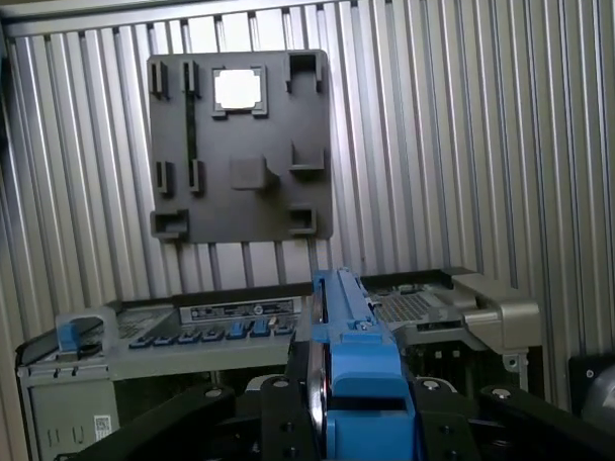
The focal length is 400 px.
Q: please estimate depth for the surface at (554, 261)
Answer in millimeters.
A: 472 millimeters.
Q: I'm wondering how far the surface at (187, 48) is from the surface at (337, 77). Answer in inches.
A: 6.9 inches.
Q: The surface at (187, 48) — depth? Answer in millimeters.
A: 462 millimeters.
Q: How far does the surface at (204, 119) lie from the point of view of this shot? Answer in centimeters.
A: 45.7 centimeters.
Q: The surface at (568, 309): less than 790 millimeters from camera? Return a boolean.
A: True
